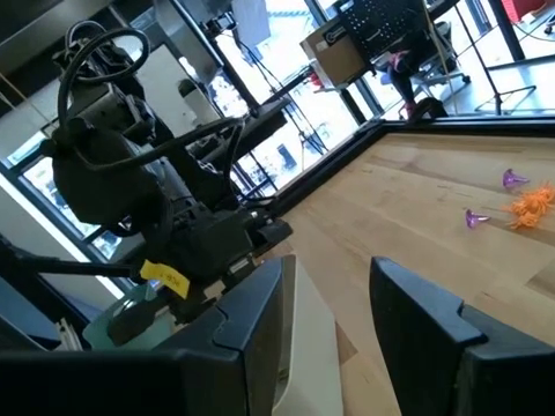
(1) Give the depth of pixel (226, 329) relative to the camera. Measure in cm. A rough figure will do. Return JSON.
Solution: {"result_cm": 6}
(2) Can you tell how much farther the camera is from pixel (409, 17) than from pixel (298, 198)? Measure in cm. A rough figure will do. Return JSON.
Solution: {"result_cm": 149}
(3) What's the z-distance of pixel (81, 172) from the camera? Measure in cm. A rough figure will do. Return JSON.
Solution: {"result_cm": 26}
